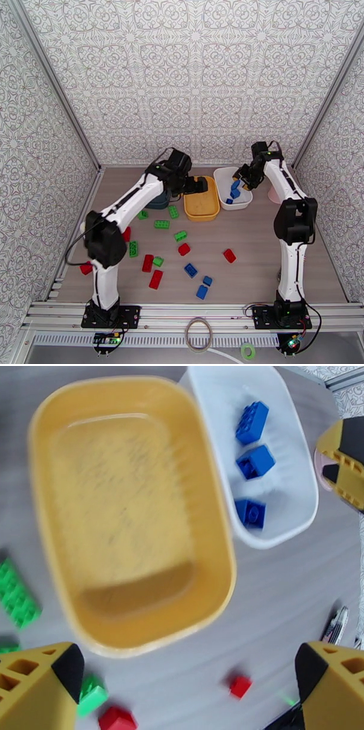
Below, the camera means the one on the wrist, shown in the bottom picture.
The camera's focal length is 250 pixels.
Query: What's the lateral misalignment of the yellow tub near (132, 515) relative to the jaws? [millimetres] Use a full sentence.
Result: Compared with the fingertips, the yellow tub near (132, 515) sits off to the side by 53 mm left.
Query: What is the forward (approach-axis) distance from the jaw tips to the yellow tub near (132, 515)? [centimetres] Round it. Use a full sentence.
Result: The remaining forward travel before the fingers are even with the yellow tub near (132, 515) is 19 cm.
